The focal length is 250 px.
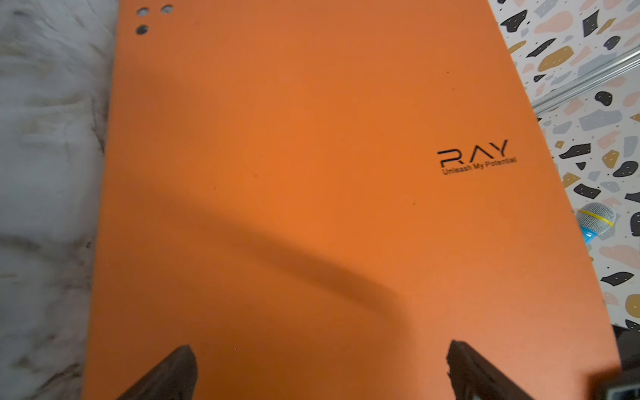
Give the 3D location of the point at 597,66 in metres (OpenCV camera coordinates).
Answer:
(0.650, -0.290, 0.604)

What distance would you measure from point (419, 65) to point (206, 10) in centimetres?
14.1

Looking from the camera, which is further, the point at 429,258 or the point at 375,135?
the point at 375,135

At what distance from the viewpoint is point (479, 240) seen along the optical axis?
0.417ft

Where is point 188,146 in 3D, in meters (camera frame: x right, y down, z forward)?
(-0.074, -0.027, 0.144)

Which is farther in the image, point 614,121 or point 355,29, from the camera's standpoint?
point 614,121

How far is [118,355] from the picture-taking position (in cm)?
10.9

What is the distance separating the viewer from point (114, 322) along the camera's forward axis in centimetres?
11.3

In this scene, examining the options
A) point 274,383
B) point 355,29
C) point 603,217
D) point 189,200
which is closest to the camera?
point 274,383

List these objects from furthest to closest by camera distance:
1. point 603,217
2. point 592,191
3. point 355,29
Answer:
point 592,191 → point 603,217 → point 355,29

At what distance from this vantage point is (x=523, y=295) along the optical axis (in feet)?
0.385

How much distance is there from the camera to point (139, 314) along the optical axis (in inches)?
4.53

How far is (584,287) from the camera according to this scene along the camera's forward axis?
11.9cm

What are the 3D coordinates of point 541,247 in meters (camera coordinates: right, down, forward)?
(0.111, 0.022, 0.124)

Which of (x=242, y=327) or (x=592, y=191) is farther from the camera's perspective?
(x=592, y=191)

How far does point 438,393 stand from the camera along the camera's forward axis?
10.5 centimetres

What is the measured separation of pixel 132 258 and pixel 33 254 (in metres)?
0.038

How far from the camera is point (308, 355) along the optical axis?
0.367 feet

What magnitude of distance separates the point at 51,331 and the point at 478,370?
0.168m

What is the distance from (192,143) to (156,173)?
0.024 m

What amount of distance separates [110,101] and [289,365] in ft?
0.586

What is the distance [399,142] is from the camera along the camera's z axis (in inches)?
5.58
